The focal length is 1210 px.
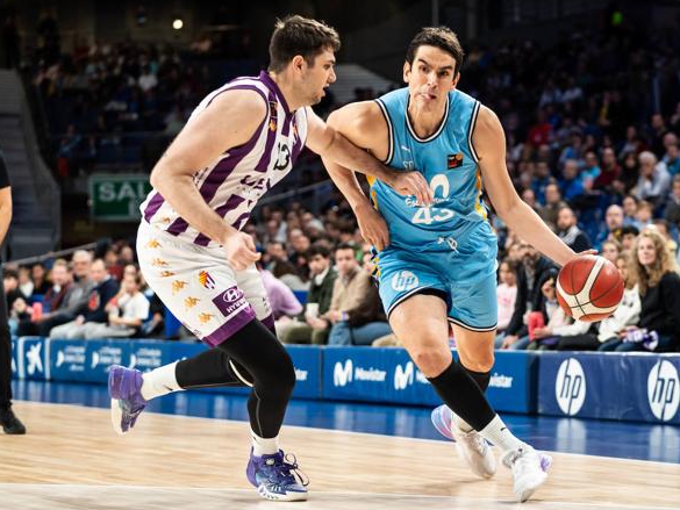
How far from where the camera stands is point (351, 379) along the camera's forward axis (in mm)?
11127

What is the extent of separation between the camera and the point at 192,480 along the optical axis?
5393mm

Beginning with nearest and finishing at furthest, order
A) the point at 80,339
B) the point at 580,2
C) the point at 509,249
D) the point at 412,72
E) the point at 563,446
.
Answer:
the point at 412,72 < the point at 563,446 < the point at 509,249 < the point at 80,339 < the point at 580,2

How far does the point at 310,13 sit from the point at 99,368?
54.7 ft

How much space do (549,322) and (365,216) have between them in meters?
5.41

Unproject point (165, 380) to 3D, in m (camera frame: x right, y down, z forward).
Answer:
(-0.78, 0.56, 5.44)

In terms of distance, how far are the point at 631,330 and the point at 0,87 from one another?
70.0 ft

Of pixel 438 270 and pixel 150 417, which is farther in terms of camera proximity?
pixel 150 417

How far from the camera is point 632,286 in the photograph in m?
9.71

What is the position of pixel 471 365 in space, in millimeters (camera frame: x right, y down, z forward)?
(622, 523, 5753)

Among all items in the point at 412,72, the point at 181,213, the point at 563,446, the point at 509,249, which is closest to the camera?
the point at 181,213

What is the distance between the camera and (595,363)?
9.24 metres

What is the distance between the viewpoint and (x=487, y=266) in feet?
18.1

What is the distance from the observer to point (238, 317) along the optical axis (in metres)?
4.72

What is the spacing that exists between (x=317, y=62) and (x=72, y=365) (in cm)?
1031

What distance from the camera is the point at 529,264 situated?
10.9m

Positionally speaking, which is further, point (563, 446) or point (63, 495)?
point (563, 446)

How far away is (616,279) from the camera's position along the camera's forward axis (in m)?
5.30

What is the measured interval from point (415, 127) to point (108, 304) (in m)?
9.35

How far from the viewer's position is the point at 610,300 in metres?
5.27

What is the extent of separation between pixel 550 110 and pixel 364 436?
37.1 feet

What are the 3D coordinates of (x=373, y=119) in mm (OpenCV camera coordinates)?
(152, -615, 5492)

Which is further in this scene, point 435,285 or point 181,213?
point 435,285
